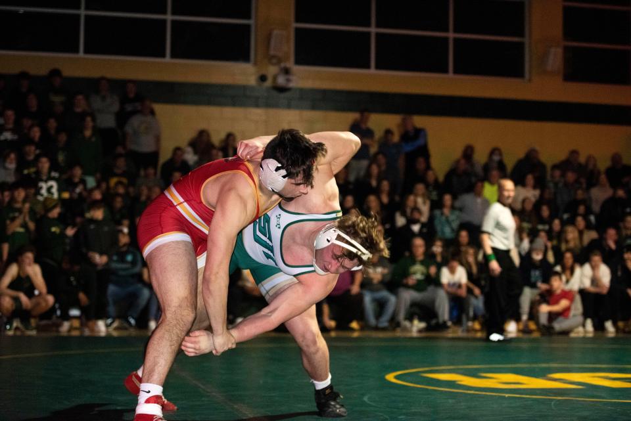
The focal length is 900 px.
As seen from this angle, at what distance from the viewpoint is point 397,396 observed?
5.53 meters

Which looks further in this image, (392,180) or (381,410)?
(392,180)

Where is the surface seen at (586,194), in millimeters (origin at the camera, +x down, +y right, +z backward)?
(-263, 4527, -15008)

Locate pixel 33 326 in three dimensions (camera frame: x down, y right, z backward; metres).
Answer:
(1.31, -3.17, -10.10)

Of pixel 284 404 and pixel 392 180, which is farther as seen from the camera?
pixel 392 180

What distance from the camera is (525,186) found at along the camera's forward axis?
1416cm

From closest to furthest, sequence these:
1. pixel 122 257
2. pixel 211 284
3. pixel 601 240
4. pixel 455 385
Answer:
1. pixel 211 284
2. pixel 455 385
3. pixel 122 257
4. pixel 601 240

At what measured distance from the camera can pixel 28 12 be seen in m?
14.6

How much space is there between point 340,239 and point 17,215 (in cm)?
730

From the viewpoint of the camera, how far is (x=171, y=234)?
4.32m

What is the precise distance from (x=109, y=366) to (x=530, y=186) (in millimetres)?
8821

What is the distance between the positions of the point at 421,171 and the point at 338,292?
3671 millimetres

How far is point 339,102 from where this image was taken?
1577 centimetres

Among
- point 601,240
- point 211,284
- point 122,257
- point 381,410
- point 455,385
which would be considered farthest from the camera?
point 601,240

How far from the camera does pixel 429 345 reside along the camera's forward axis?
29.6 ft

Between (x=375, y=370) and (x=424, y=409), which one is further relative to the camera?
(x=375, y=370)

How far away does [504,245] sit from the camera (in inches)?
377

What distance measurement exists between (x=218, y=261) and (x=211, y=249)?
6cm

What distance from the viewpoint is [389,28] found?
16.3 m

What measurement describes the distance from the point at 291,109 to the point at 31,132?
16.3 ft

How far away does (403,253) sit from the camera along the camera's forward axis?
39.8 feet

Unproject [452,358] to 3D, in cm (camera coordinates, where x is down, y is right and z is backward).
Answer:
(128, 118, -772)

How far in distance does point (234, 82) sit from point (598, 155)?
699cm
